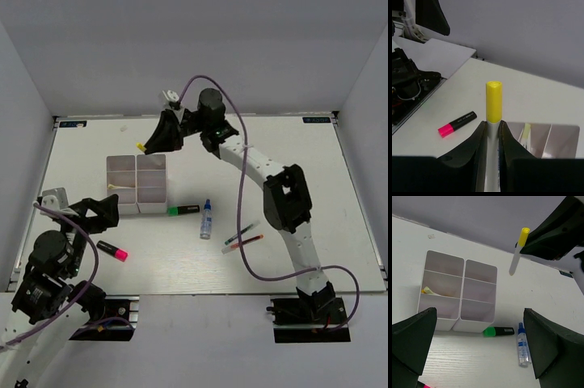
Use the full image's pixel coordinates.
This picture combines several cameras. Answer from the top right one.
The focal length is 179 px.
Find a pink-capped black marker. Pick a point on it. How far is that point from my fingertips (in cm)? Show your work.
Where the fingertips would meet: at (494, 125), depth ≈ 14.9 cm
Pink-capped black marker: at (456, 123), depth ≈ 46.0 cm
Forward = object depth − fingertip depth = 46.0 − 14.9 = 31.1 cm
Right of the fingertips ≈ -11.1 cm
Down from the fingertips ≈ 3.1 cm
Distance = √(forward² + right² + down²) = √(31.1² + (-11.1)² + 3.1²) = 33.2 cm
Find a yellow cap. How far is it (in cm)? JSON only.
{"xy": [494, 101], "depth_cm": 13.0}
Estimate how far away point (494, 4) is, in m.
0.548
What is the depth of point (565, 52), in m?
0.557
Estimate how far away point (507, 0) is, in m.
0.523
